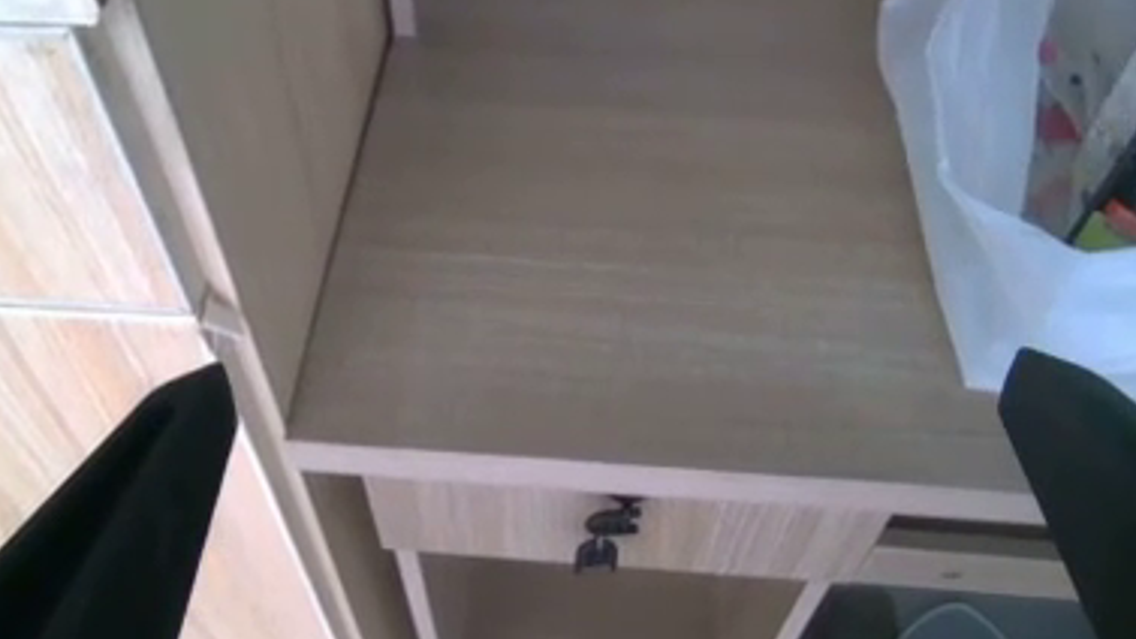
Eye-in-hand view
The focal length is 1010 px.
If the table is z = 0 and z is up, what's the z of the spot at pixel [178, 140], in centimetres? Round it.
18
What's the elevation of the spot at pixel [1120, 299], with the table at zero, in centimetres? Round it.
9
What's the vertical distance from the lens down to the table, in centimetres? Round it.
41
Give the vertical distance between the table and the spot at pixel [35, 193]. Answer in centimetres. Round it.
17
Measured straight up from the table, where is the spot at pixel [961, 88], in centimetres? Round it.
8
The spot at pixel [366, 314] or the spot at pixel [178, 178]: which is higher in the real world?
spot at pixel [178, 178]
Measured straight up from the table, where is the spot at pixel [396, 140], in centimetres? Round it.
0
